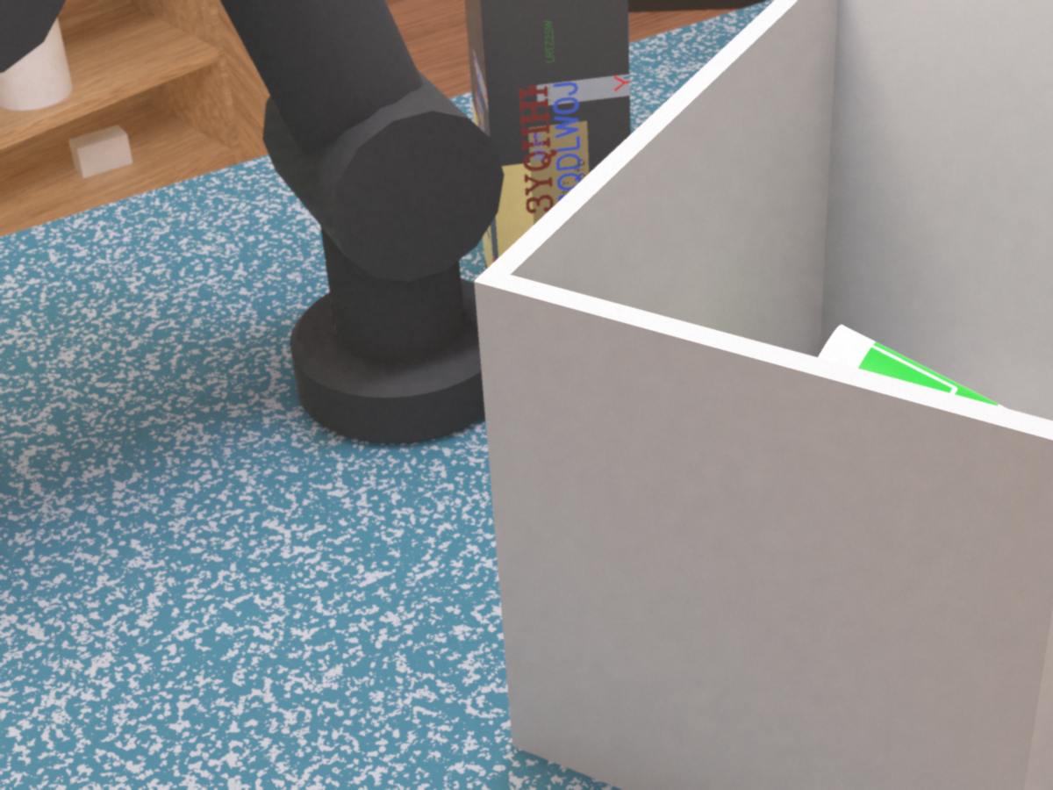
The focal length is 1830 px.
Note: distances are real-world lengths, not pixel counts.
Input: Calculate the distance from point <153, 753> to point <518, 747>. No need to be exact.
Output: 15cm.
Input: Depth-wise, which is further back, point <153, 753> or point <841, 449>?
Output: Point <153, 753>.
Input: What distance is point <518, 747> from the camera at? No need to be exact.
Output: 73cm.
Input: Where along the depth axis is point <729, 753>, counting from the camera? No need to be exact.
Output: 66cm.
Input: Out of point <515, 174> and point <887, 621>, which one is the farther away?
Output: Point <515, 174>.
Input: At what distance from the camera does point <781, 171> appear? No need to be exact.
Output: 80cm.
